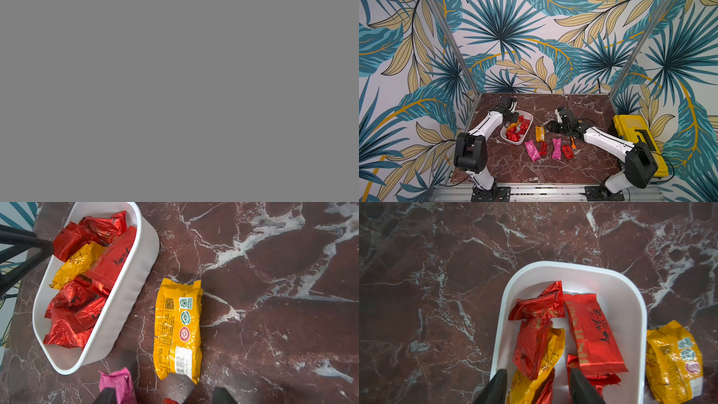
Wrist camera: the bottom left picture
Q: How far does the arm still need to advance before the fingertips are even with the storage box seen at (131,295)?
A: about 6.8 in
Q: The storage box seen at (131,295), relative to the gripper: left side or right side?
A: left
